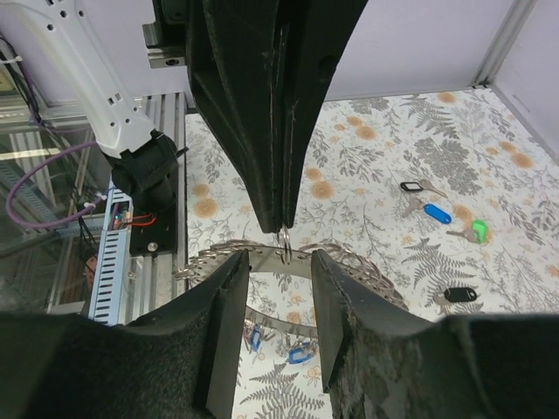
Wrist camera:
the black-tagged key at 460,294 lateral offset from jaws (millimeters) = right by 256
axial distance tip to the black-tagged key at 460,294 (millimeters) = 143
